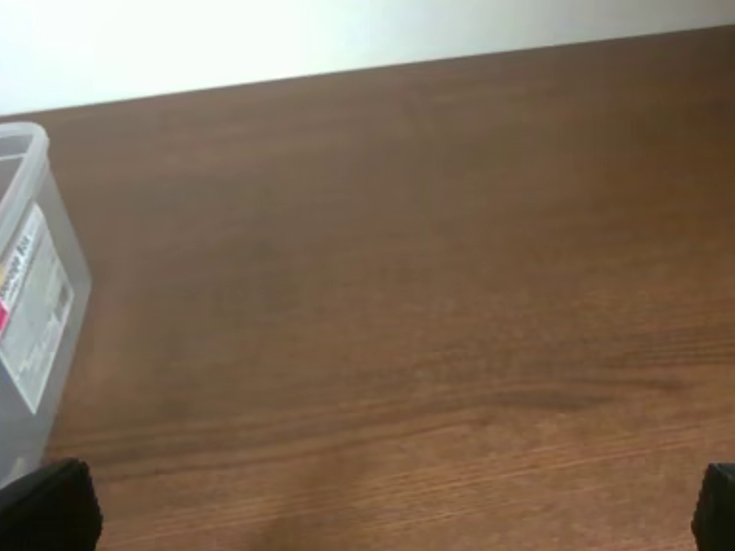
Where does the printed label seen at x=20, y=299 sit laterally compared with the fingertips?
Close to 16.1 centimeters left.

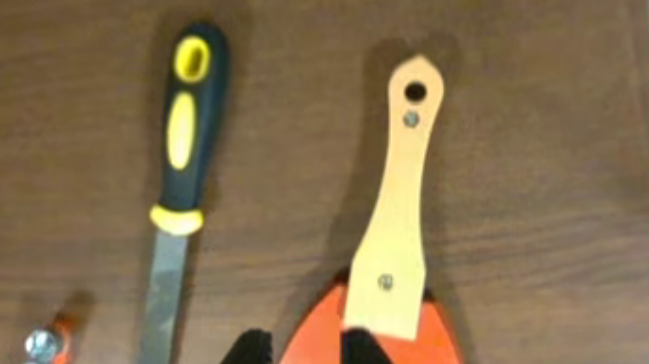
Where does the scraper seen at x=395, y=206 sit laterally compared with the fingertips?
Close to 3.9 centimeters right.

